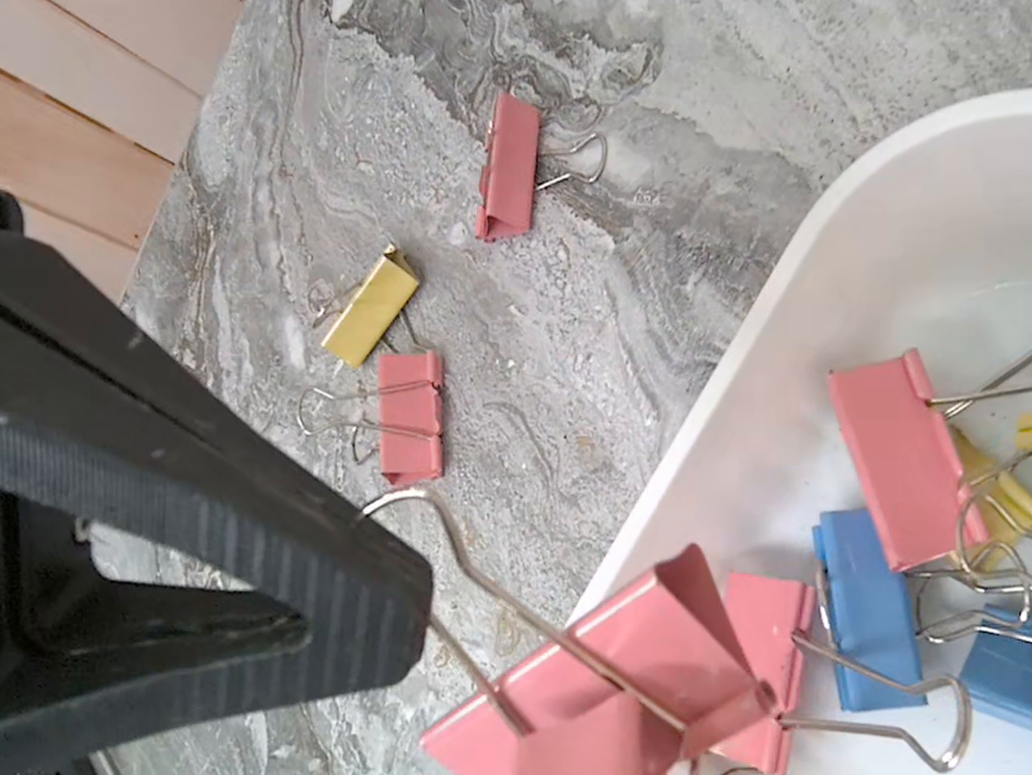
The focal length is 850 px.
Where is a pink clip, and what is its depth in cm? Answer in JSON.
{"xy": [900, 440], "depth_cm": 22.1}
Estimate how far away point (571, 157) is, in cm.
34.7
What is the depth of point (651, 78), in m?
0.330
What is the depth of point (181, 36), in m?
0.559
